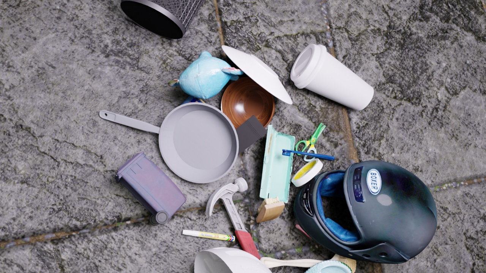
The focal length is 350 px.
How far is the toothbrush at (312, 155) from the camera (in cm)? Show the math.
Edge pixels: (282, 152), (334, 158)
Physical span across the view ~ 14.3 cm
Span in pixels = sqrt((334 - 282)**2 + (158 - 152)**2) = 52 px
Depth = focal length * physical span / span in pixels = 350 * 14.3 / 52 = 96.2 cm
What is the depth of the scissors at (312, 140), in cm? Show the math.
Edge pixels: (295, 150), (325, 125)
Physical span across the view ~ 11.1 cm
Span in pixels = sqrt((325 - 295)**2 + (150 - 125)**2) = 39 px
Depth = focal length * physical span / span in pixels = 350 * 11.1 / 39 = 99.6 cm
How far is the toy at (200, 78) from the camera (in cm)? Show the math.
Edge pixels: (168, 83), (243, 72)
Physical span across the view ~ 18.6 cm
Span in pixels = sqrt((243 - 168)**2 + (83 - 72)**2) = 76 px
Depth = focal length * physical span / span in pixels = 350 * 18.6 / 76 = 85.7 cm
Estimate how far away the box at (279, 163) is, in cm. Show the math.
Edge pixels: (272, 125), (263, 198)
Physical span across the view ~ 19.5 cm
Span in pixels = sqrt((272 - 263)**2 + (198 - 125)**2) = 74 px
Depth = focal length * physical span / span in pixels = 350 * 19.5 / 74 = 92.2 cm
